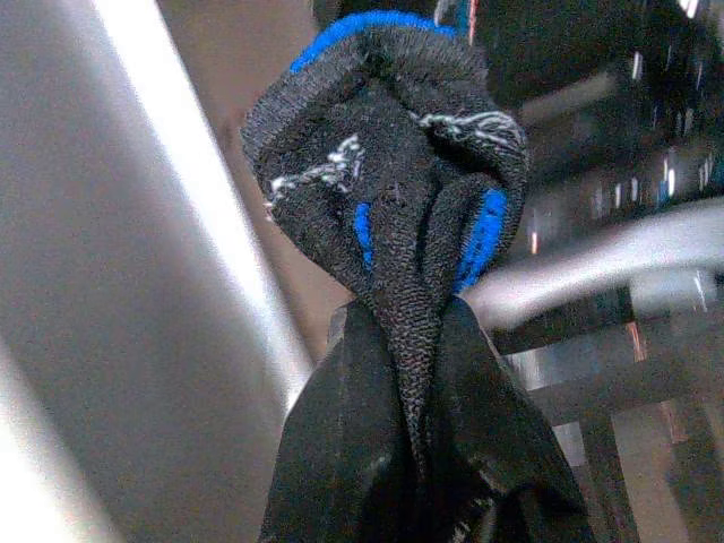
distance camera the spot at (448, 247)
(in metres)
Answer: 0.080 m
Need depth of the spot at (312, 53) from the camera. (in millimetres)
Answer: 105 mm
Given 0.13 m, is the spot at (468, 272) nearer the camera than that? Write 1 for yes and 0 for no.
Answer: 1
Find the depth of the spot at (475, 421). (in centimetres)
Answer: 6.0 cm
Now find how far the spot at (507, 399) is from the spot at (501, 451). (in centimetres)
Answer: 0.8 cm
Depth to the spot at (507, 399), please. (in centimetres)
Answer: 6.3 cm
